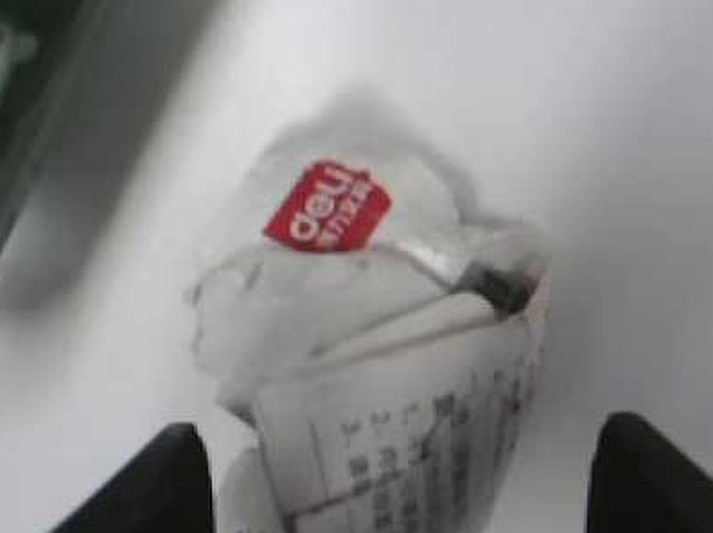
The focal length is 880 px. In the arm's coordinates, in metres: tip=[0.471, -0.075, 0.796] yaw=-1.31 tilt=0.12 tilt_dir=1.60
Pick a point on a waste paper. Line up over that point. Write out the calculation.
Waste paper: at (372, 428)
Spot straight below the gripper: (403, 489)
Error right in the picture ~ -0.003 m
Error up in the picture ~ 0.014 m
Picture right, in the arm's axes = (cos(yaw), sin(yaw)) = (cos(-1.31), sin(-1.31)) = (0.258, -0.966)
Picture up, in the arm's axes = (-sin(yaw), cos(yaw)) = (0.966, 0.258)
Move = error right * picture right + error up * picture up = -0.003 * (0.258, -0.966) + 0.014 * (0.966, 0.258) = (0.013, 0.007) m
Target = tip + move = (0.471, -0.075) + (0.013, 0.007) = (0.484, -0.068) m
Length of the move = sqrt(0.013**2 + 0.007**2) = 0.015 m
Lined up already (within 0.02 m)? 0.015 < 0.02, so yes
